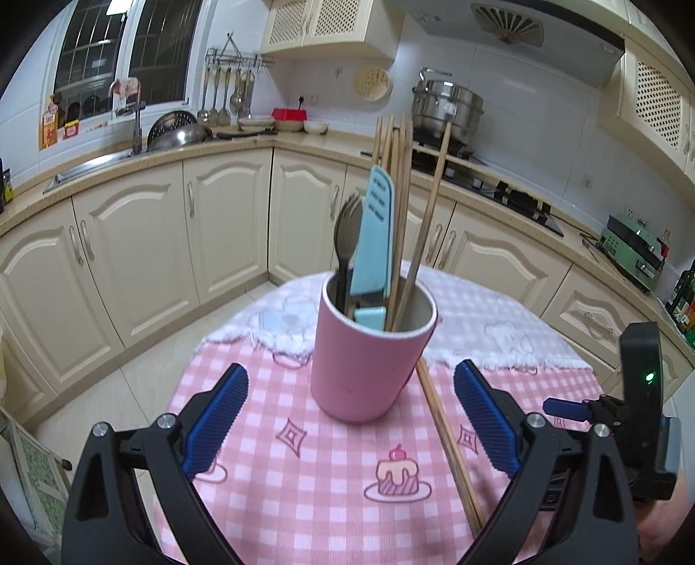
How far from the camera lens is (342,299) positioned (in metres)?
0.20

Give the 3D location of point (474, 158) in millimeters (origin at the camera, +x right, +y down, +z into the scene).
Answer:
(593, -633, 1070)

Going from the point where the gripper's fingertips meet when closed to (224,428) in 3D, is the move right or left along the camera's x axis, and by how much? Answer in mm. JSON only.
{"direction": "left", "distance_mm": 48}

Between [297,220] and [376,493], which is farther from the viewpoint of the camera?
[297,220]

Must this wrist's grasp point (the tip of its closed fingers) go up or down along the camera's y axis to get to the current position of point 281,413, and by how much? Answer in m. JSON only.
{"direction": "down", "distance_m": 0.069}

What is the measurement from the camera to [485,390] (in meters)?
0.09

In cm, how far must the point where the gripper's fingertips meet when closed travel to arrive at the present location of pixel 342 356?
3.4

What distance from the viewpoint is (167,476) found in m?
0.04

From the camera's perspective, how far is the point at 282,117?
134.5cm

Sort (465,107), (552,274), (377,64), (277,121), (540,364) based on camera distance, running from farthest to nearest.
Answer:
(277,121) → (377,64) → (465,107) → (552,274) → (540,364)

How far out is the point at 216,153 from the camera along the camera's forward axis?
2.688ft

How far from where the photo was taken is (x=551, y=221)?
0.74m

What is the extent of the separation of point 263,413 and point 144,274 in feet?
3.05

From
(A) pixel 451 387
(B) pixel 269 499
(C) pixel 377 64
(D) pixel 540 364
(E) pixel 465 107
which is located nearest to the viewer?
(B) pixel 269 499

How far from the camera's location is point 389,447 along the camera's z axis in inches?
7.63

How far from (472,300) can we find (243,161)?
100.3 cm

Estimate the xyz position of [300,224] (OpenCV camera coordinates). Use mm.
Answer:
(-218, -289, 1133)

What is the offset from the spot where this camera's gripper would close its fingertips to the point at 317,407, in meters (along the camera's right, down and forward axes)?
(-0.028, 0.066, 0.085)

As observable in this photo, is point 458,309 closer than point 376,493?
No

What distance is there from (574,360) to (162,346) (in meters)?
1.38

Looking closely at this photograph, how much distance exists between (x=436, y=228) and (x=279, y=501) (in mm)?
810

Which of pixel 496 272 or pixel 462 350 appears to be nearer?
pixel 462 350

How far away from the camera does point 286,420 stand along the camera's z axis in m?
0.20

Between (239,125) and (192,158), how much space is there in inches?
28.94

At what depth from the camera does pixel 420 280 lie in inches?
15.82

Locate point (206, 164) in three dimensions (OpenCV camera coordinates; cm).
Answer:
(-53.3, -46.9, 81.2)

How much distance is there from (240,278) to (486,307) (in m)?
1.18
